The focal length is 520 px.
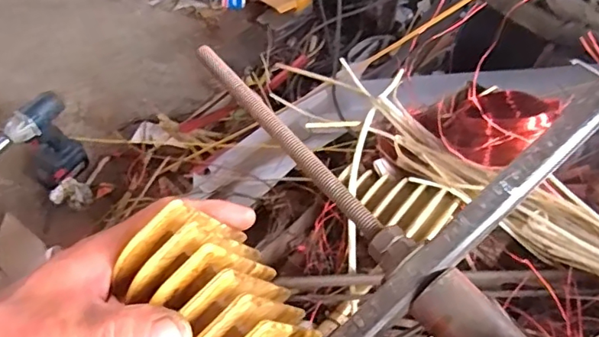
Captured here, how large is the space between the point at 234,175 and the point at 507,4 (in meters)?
0.671

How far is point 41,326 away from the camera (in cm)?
21.2

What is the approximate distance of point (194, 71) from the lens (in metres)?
1.529

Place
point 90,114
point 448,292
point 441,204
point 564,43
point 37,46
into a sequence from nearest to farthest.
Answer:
1. point 448,292
2. point 441,204
3. point 564,43
4. point 90,114
5. point 37,46

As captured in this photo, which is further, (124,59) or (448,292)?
(124,59)

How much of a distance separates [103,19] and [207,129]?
580 millimetres

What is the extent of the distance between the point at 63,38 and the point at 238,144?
0.734 meters

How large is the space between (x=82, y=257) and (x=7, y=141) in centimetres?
96.7

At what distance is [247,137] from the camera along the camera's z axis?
1.216 m

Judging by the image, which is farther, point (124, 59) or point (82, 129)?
point (124, 59)

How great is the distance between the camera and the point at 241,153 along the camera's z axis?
1233mm

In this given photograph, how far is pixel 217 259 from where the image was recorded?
230 mm

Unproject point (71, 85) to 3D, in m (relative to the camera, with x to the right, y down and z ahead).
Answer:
(-0.639, -0.231, 1.443)

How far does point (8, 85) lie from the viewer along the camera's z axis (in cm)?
139.5

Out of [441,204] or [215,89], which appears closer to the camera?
[441,204]

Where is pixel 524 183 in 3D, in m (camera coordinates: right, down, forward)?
(0.096, 0.006, 0.226)

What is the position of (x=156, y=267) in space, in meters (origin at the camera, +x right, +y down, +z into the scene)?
(-0.062, 0.043, 0.229)

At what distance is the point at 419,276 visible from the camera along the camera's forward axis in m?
0.224

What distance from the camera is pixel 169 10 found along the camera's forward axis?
5.243 ft

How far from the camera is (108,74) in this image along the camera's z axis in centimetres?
149.6

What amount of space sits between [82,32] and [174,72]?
31.9 centimetres

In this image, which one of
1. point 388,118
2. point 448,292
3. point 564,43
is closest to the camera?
point 448,292

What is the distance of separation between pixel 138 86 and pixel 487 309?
139.3 cm
